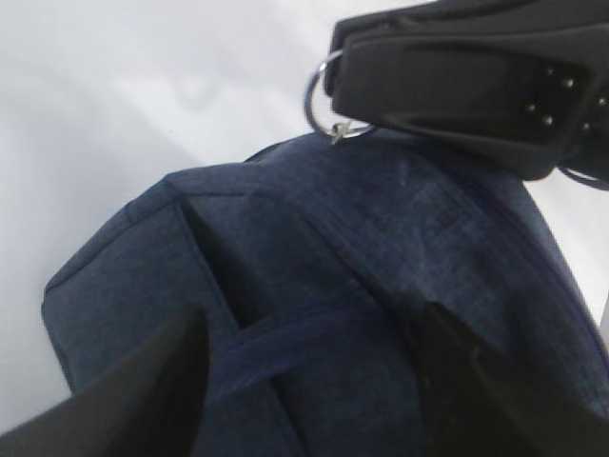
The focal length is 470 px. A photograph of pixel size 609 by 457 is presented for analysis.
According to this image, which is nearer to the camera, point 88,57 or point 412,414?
point 412,414

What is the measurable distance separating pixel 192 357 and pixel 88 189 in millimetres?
196

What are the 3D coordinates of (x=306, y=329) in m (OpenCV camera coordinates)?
(0.001, 0.030, 0.120)

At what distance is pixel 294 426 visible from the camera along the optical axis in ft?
0.416

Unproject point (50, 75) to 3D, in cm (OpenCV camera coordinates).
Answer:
(-14.9, -8.1, 27.8)

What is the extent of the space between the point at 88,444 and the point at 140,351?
1.16 inches

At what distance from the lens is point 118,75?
30.2cm

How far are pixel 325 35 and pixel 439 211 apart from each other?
1.122 ft

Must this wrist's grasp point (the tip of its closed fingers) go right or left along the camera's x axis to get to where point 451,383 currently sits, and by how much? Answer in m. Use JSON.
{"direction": "right", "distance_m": 0.028}

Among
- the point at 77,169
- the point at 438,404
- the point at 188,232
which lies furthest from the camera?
the point at 77,169

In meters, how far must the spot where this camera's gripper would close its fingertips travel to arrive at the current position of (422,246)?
0.039

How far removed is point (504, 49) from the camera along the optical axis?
0.120 meters

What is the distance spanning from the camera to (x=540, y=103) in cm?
12.6

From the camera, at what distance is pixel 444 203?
12.9 centimetres

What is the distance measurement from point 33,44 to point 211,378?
0.827 feet

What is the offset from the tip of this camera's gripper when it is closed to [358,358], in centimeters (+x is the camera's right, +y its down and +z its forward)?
(1.1, 0.2, 0.1)

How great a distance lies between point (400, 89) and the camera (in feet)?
0.413

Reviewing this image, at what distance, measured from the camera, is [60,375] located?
228 millimetres

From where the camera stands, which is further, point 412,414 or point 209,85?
point 209,85

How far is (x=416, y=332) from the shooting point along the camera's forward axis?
118mm

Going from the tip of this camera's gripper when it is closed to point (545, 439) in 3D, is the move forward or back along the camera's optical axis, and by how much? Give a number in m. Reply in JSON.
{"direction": "back", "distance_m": 0.054}

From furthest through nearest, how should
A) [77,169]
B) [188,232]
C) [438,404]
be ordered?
[77,169] > [188,232] > [438,404]

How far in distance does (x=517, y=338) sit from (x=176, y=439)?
87 millimetres

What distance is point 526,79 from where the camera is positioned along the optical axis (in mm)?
123

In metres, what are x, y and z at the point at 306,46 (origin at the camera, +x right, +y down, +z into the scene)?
(0.002, -0.146, 0.410)

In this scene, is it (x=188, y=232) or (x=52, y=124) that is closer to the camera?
(x=188, y=232)

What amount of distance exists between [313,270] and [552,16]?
9.0cm
